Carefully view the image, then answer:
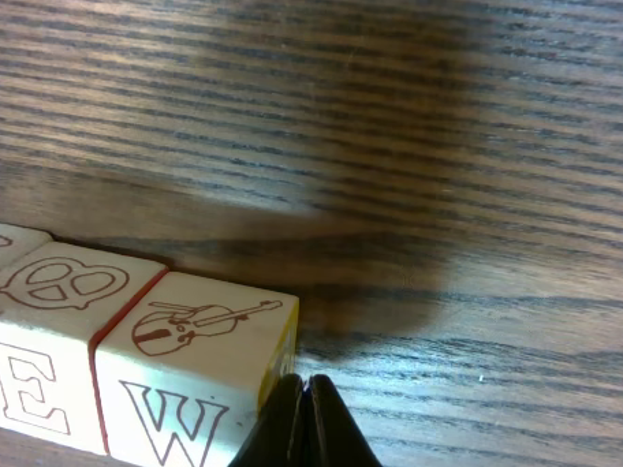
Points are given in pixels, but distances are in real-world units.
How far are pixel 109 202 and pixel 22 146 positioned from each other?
0.075 ft

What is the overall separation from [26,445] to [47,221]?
3.48 inches

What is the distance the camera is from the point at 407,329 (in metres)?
0.096

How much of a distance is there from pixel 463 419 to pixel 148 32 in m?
0.106

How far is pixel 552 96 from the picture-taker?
0.240 feet

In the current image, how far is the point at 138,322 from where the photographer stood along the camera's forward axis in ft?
0.269

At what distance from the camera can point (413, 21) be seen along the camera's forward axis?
72 mm

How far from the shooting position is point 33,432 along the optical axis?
0.088 metres

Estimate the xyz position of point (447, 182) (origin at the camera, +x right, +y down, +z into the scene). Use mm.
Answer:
(25, -9, 82)

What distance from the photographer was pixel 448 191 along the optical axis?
0.271 ft

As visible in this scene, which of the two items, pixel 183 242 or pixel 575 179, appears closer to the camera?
pixel 575 179

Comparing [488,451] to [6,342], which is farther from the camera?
[488,451]

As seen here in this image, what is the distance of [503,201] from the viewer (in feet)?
0.267

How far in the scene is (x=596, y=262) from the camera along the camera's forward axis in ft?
0.272

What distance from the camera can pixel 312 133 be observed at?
8.3cm

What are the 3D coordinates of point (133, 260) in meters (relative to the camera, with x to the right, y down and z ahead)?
(-0.041, 0.006, 0.101)

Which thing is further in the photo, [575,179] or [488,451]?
[488,451]

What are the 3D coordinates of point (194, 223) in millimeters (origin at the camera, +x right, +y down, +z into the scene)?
(-25, -2, 96)

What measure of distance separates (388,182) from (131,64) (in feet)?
0.177

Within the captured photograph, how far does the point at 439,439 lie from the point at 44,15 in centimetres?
12.5

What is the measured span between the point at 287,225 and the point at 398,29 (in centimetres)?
4.2
